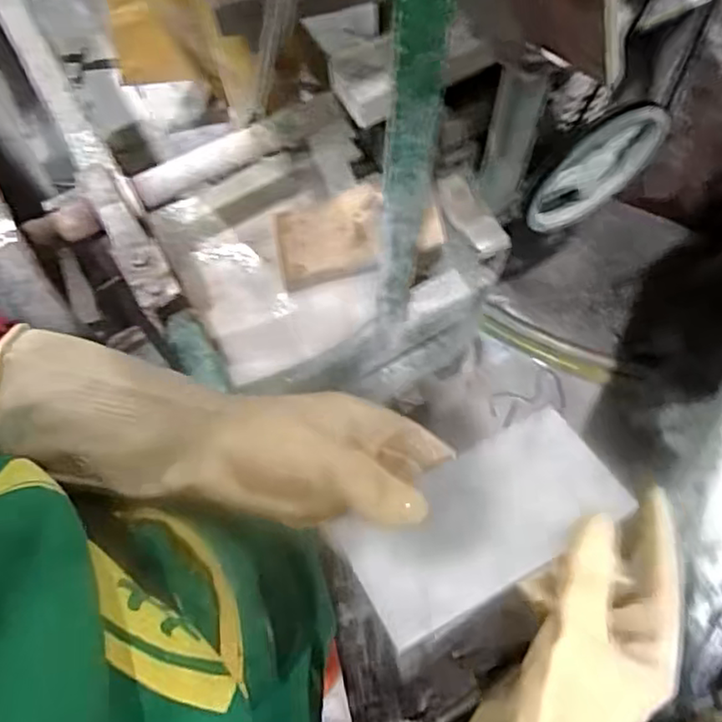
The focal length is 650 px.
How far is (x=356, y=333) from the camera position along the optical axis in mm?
940

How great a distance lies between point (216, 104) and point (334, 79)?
3.367 ft

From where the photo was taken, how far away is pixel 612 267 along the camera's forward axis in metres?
1.455

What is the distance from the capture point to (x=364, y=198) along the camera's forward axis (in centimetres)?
93.6

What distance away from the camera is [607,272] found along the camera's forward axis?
1.430m

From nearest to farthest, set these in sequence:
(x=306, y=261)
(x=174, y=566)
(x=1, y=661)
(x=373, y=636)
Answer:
1. (x=1, y=661)
2. (x=174, y=566)
3. (x=373, y=636)
4. (x=306, y=261)

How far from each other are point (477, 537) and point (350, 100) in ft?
1.546

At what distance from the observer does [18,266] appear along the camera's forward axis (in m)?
0.646

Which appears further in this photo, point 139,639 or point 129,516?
point 129,516

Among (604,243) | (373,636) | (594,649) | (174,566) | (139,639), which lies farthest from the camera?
(604,243)

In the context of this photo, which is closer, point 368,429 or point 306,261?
point 368,429

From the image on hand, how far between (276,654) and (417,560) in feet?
0.360

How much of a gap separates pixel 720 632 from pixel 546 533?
0.325 m

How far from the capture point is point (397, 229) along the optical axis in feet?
2.281

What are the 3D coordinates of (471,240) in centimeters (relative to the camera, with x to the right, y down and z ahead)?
(15.3, -16.7, 90.1)

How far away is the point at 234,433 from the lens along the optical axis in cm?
34.7

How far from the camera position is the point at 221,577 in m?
0.354

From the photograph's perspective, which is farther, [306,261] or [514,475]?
[306,261]

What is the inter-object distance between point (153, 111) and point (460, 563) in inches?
62.31

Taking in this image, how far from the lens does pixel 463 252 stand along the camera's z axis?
0.969m

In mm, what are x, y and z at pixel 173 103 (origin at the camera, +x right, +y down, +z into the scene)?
(-467, -642, 1623)

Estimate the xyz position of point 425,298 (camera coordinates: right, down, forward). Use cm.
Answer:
(9.7, -9.4, 97.9)

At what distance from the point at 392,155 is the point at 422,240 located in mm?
311
